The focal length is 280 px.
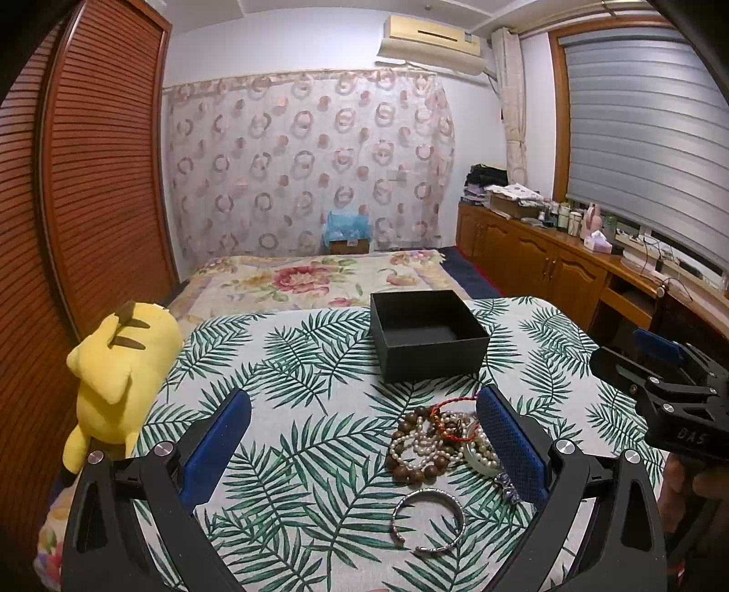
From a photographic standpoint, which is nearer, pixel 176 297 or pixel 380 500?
pixel 380 500

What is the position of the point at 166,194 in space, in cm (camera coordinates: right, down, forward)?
(-155.7, -91.2, 166.5)

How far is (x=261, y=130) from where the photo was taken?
65.83 inches

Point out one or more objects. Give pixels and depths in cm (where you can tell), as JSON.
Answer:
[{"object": "brown bead bracelet", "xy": [410, 460]}, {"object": "palm-leaf tablecloth", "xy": [290, 369], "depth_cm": 34.4}, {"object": "silver cuff bangle", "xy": [428, 513]}, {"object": "open black box", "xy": [428, 335], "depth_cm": 40.7}, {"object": "floral cover", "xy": [319, 278], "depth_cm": 129.7}, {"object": "yellow plush toy", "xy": [118, 364]}]

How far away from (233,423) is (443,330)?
1.204 feet

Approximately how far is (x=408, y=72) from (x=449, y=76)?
1.260 feet

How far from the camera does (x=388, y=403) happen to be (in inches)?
11.71

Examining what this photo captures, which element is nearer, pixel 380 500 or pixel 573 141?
pixel 380 500

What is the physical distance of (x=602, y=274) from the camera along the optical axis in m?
0.982

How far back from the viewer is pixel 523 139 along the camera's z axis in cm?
167.3

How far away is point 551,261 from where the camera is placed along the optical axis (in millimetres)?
1329

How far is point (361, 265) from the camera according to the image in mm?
1428

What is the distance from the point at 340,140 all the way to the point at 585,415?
2.186 metres

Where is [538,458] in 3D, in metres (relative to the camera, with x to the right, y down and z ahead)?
(0.051, 0.044, 0.062)

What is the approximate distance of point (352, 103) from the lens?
1.706 m

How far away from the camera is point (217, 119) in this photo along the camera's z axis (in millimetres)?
1535

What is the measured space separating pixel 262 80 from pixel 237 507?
2379 mm

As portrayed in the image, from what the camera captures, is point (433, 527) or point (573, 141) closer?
point (433, 527)
